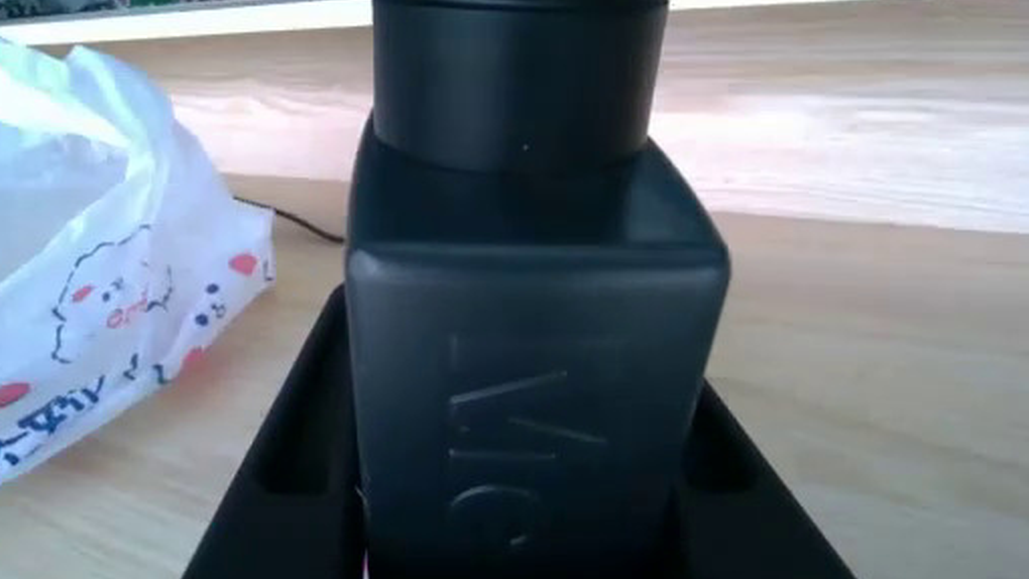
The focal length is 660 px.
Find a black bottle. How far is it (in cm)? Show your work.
Position in the image: (539, 257)
Opposite edges: (348, 300), (723, 300)
Size in pixels = 723 - 348 = 375 px
Physical size ≈ 3.5 cm
Distance from the camera = focal length × physical size / size in pixels = 660 × 3.5 / 375 = 6.2 cm
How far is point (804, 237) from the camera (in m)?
0.44
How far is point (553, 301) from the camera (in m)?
0.06
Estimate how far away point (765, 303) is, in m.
0.38
